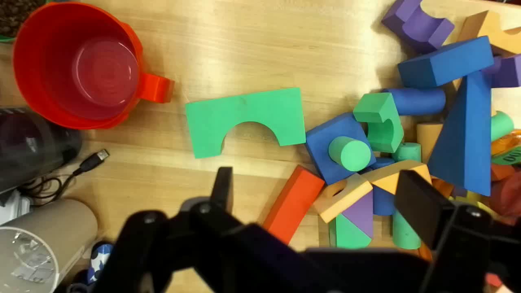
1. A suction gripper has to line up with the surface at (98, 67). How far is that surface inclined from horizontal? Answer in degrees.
about 3 deg
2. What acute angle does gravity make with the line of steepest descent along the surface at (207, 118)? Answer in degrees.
about 89 deg
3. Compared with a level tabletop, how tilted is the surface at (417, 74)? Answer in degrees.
about 90 deg
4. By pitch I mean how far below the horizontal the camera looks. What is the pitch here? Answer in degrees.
about 80 deg
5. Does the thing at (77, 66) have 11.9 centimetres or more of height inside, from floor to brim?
no
